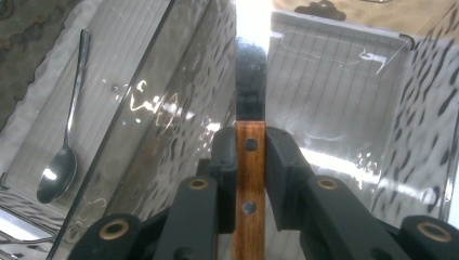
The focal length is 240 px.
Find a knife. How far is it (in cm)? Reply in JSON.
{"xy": [253, 197], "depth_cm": 8.5}
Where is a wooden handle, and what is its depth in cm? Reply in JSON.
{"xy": [250, 130], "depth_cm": 8.5}
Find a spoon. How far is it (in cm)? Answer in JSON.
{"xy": [60, 171], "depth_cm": 20.7}
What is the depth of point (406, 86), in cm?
18.6
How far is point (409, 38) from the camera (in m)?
0.20
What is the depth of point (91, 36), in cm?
26.4
